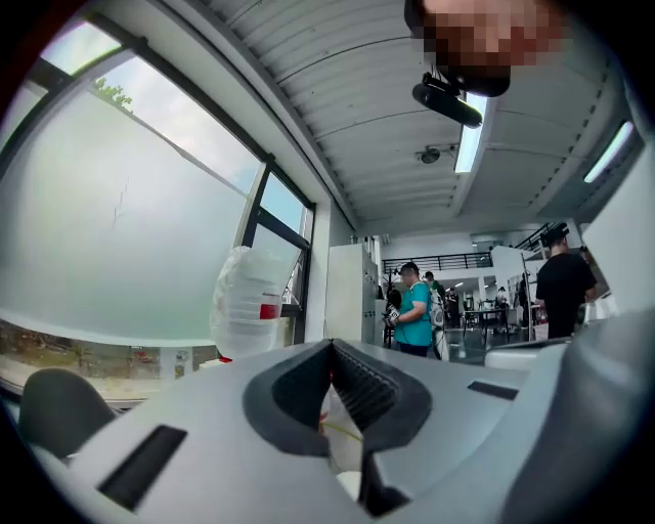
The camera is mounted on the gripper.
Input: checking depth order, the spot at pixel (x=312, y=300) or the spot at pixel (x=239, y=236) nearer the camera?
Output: The spot at pixel (x=239, y=236)
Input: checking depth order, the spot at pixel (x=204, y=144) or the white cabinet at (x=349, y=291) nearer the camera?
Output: The spot at pixel (x=204, y=144)
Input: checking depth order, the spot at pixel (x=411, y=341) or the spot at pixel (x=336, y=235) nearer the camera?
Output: The spot at pixel (x=411, y=341)
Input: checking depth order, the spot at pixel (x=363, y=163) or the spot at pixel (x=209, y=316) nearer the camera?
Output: The spot at pixel (x=209, y=316)
